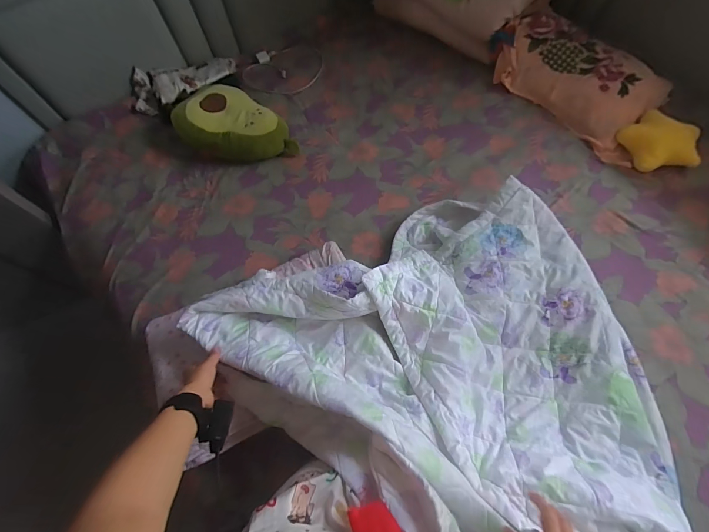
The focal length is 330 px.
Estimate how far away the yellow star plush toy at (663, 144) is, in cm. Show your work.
Edge pixels: (615, 136), (699, 136)
True size ≈ 24.3 cm
Size in the image = 699 - 615 = 84 px
Depth = focal length · true size / size in the image = 330 · 24.3 / 84 = 95.5 cm
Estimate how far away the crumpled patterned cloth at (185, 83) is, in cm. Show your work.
Edge pixels: (129, 82), (236, 71)
True size ≈ 36.2 cm
Size in the image = √((236 - 129)² + (82 - 71)²) = 108 px
Depth = focal length · true size / size in the image = 330 · 36.2 / 108 = 110.6 cm
